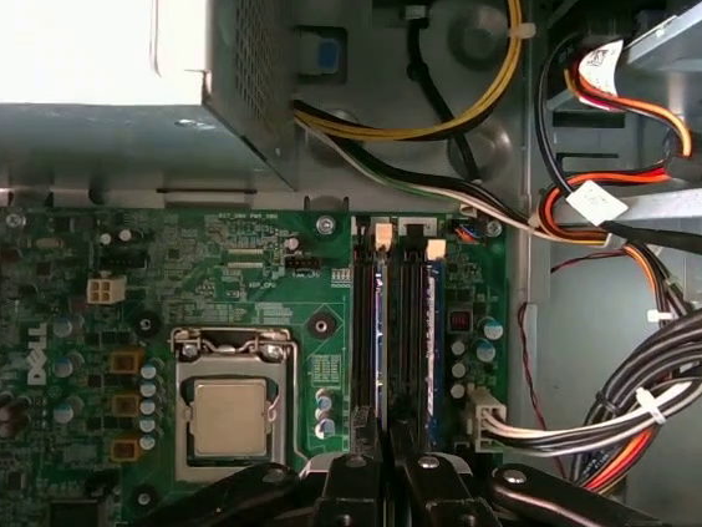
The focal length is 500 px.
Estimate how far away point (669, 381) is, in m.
0.16
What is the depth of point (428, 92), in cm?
22.2
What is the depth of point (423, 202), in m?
0.22
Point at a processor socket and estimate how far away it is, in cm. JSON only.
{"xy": [228, 415], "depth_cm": 20.6}
